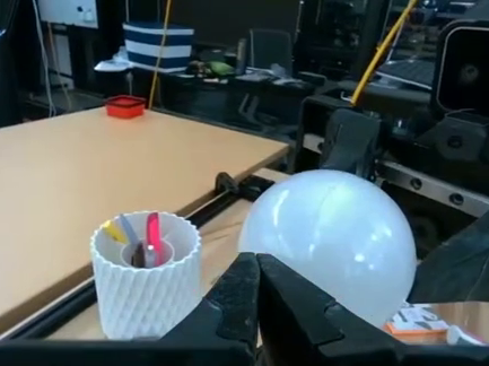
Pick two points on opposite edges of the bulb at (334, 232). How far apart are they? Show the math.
True size ≈ 5.6 cm
Edge pixels: (263, 194), (414, 276)
Size in pixels = sqrt((414 - 263)^2 + (276 - 194)^2) = 172 px
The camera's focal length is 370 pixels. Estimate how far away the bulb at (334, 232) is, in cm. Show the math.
Distance = focal length * true size / size in pixels = 370 * 5.6 / 172 = 12.0 cm
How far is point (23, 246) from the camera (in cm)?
57.4
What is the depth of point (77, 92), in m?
3.37
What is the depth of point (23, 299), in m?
0.47
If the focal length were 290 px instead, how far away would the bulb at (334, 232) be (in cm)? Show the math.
Distance = focal length * true size / size in pixels = 290 * 5.6 / 172 = 9.4 cm
